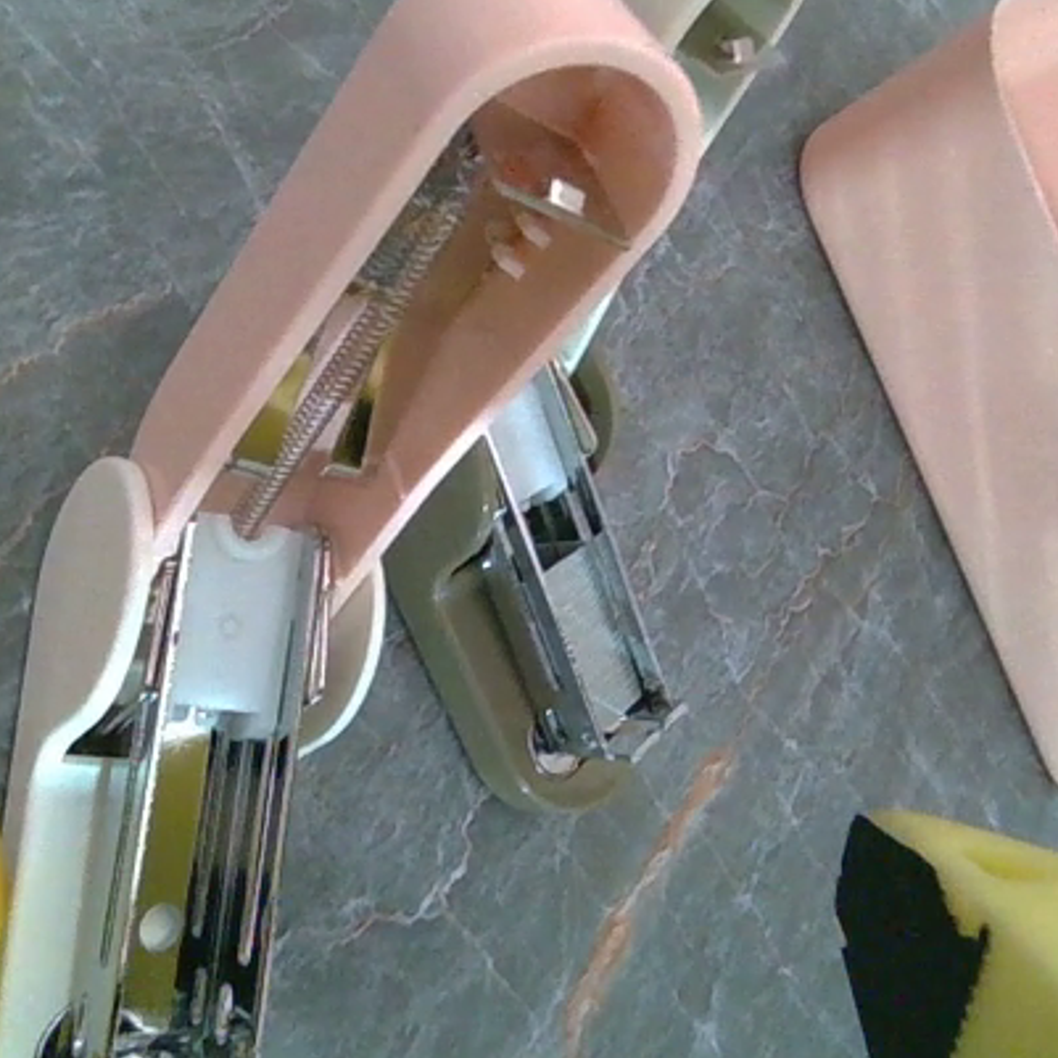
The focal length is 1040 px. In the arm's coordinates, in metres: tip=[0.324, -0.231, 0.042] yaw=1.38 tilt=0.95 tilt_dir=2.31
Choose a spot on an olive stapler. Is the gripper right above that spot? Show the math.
Olive stapler: pixel (558, 642)
Where the gripper would land: (250, 849)
Offset right in the image: about 0.031 m
Offset up in the image: about 0.023 m
Image right, in the arm's axes = (cos(yaw), sin(yaw)) = (cos(1.38), sin(1.38)) = (0.190, 0.982)
Image up, in the arm's axes = (-sin(yaw), cos(yaw)) = (-0.982, 0.190)
Move = offset right * image right + offset up * image up = 0.031 * (0.190, 0.982) + 0.023 * (-0.982, 0.190) = (-0.017, 0.035) m
Target = tip + move = (0.324, -0.231) + (-0.017, 0.035) = (0.307, -0.196) m
Distance to move = sqrt((-0.017)^2 + 0.035^2) = 0.039 m
Lined up (within 0.02 m)? 0.039 >= 0.02, so no
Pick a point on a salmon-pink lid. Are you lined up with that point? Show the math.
Salmon-pink lid: pixel (1040, 378)
Where the gripper would land: (250, 849)
Offset right in the image: about 0.145 m
Offset up in the image: about 0.077 m
Image right, in the arm's axes = (cos(yaw), sin(yaw)) = (cos(1.38), sin(1.38)) = (0.190, 0.982)
Image up, in the arm's axes = (-sin(yaw), cos(yaw)) = (-0.982, 0.190)
Move = offset right * image right + offset up * image up = 0.145 * (0.190, 0.982) + 0.077 * (-0.982, 0.190) = (-0.048, 0.157) m
Target = tip + move = (0.324, -0.231) + (-0.048, 0.157) = (0.276, -0.074) m
Distance to move = sqrt((-0.048)^2 + 0.157^2) = 0.164 m
Lined up (within 0.02 m)? 0.164 >= 0.02, so no
